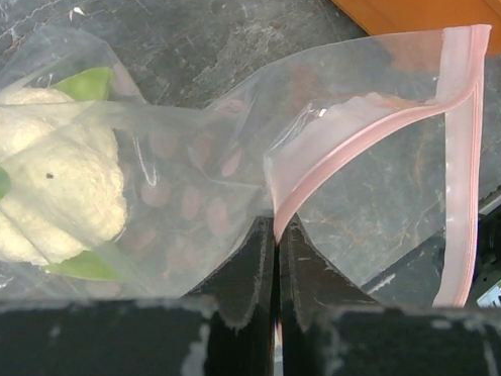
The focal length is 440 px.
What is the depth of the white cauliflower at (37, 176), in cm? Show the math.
Actual size ≈ 12.8 cm
Opposite edges: (13, 88), (60, 261)
Size in the image = sqrt((60 - 13)^2 + (261 - 88)^2) = 179 px
Depth = focal length * actual size / size in the image = 440 * 12.8 / 179 = 31.5 cm
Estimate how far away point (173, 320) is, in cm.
3.3
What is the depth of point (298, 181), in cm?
13.4
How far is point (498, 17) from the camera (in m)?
0.320
